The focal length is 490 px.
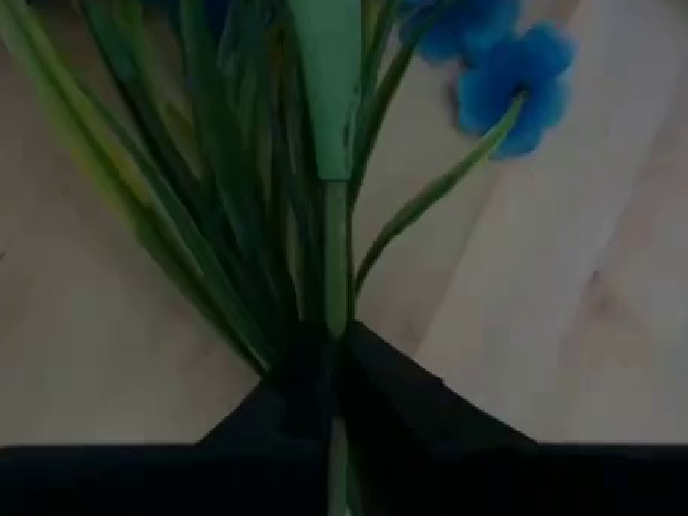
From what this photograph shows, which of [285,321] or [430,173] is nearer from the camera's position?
[285,321]

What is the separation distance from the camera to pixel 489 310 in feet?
0.49

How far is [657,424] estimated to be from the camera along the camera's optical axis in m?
0.17

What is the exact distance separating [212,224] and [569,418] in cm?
12.8

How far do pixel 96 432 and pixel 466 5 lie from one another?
5.78 inches

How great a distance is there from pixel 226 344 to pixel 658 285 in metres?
0.15

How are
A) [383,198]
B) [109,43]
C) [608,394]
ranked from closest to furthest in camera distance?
1. [109,43]
2. [383,198]
3. [608,394]

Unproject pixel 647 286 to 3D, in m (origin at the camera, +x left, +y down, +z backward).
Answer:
(-0.100, 0.010, -0.173)

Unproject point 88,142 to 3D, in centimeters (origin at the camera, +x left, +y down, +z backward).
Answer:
(5.6, -2.5, -10.2)

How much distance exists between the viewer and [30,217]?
10.5 centimetres

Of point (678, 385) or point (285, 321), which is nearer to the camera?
point (285, 321)

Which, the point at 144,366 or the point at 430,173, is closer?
the point at 144,366

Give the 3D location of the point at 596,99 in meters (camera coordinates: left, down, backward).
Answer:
(-0.080, -0.051, -0.164)

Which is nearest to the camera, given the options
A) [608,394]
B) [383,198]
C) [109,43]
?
[109,43]

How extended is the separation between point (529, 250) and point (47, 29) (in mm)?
143

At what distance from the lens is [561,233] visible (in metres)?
0.16

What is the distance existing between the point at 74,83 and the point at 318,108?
0.05 metres

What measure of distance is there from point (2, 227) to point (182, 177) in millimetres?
42

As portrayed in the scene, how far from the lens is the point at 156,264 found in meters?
0.11

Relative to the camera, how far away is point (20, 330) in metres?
0.10

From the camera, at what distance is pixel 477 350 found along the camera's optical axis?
148 mm

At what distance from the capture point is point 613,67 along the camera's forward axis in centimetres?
16.7

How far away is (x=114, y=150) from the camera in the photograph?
0.10 m
